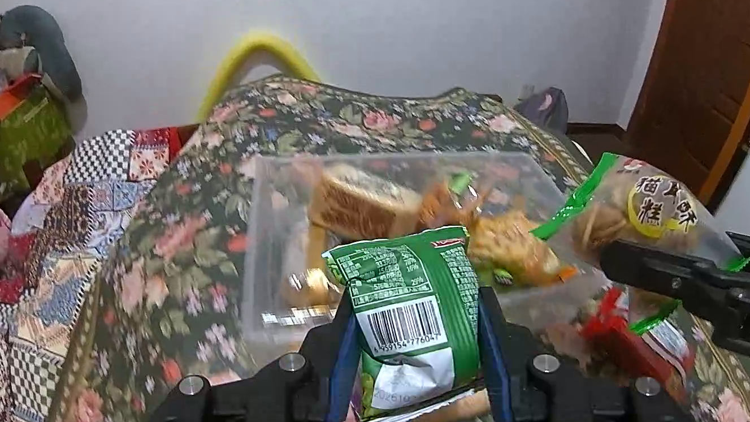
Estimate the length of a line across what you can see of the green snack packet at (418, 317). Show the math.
Real size ≈ 3.7 cm
Edges: (361, 331), (477, 303)
Size in pixels = √((477 − 361)² + (331 − 303)²) = 119 px
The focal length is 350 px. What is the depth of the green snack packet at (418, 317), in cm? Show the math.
Distance = focal length × real size ÷ size in pixels = 350 × 3.7 ÷ 119 = 10.9 cm
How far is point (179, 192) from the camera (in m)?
0.361
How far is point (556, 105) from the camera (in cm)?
146.8
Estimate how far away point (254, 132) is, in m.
0.429
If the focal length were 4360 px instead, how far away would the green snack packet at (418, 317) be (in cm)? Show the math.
Distance = focal length × real size ÷ size in pixels = 4360 × 3.7 ÷ 119 = 135.6 cm
